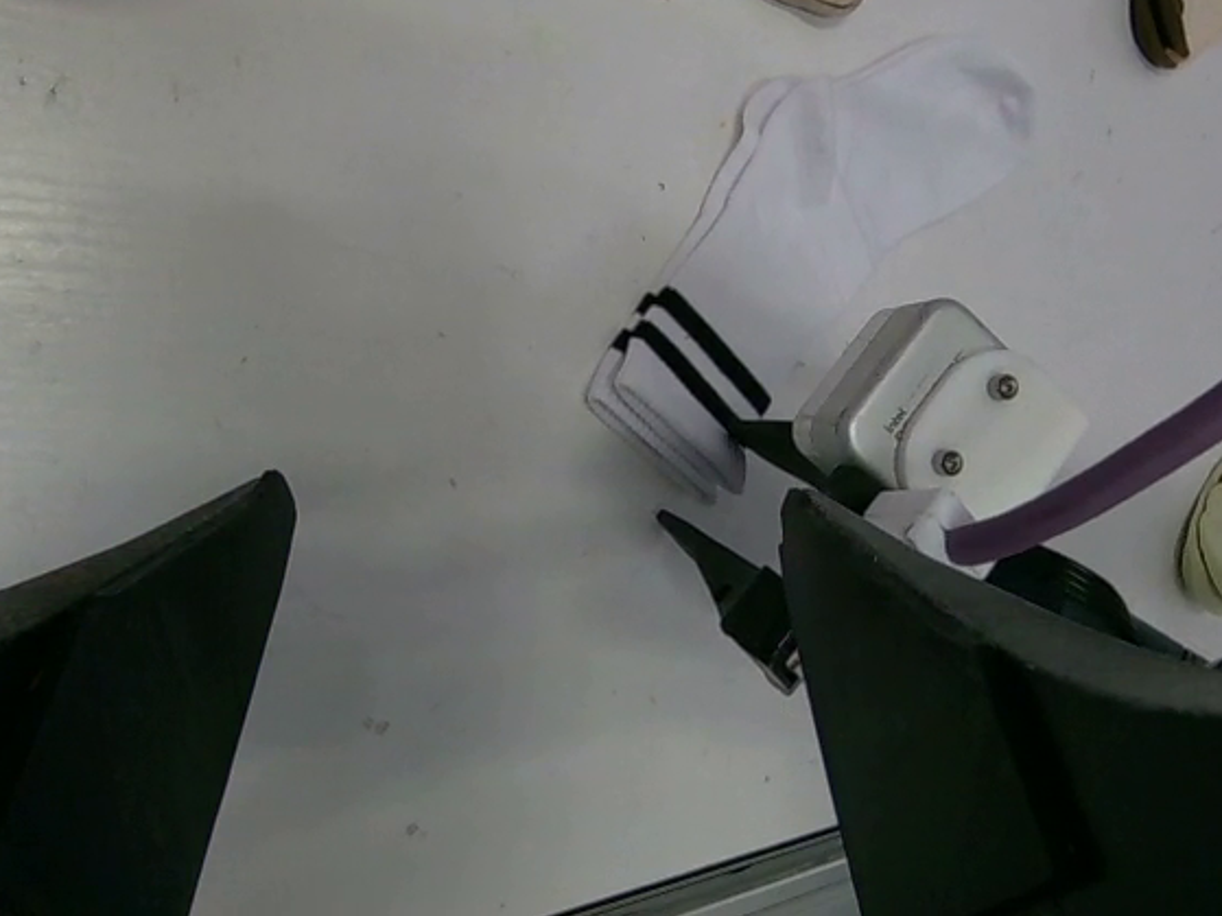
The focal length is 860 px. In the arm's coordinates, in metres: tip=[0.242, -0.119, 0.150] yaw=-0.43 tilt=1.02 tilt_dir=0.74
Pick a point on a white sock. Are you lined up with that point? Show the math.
White sock: at (864, 156)
Where the gripper would land, going straight down: (308, 461)
Error right in the image ≈ 0.249 m
Error up in the image ≈ 0.137 m
Image right, in the arm's axes = (cos(yaw), sin(yaw)) = (cos(-0.43), sin(-0.43)) = (0.909, -0.417)
Image up, in the arm's axes = (-sin(yaw), cos(yaw)) = (0.417, 0.909)
Move = error right · image right + error up · image up = 0.249 · (0.909, -0.417) + 0.137 · (0.417, 0.909) = (0.283, 0.021) m
Goal = tip + move = (0.242, -0.119) + (0.283, 0.021) = (0.525, -0.098) m
Distance to move = √(0.283² + 0.021²) = 0.284 m
Lined up (within 0.02 m)? 0.284 ≥ 0.02, so no
